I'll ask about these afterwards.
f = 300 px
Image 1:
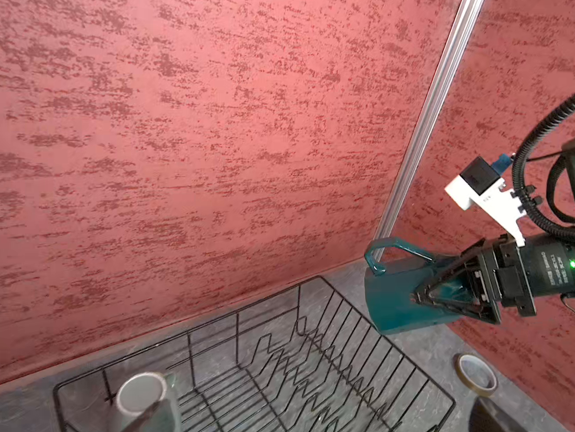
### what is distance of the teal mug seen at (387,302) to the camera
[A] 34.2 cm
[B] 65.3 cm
[A] 34.2 cm

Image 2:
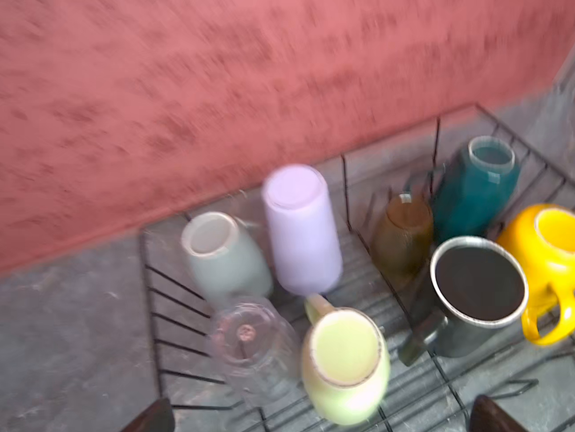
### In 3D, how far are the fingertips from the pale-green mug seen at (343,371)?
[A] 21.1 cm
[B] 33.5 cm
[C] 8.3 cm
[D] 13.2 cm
[D] 13.2 cm

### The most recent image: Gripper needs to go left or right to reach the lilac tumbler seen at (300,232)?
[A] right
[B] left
[B] left

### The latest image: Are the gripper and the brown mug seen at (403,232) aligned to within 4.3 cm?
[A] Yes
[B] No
[B] No

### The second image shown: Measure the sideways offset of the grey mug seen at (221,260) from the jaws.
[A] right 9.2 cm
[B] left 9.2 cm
[B] left 9.2 cm

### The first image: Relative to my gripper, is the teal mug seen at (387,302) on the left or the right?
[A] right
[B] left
[A] right

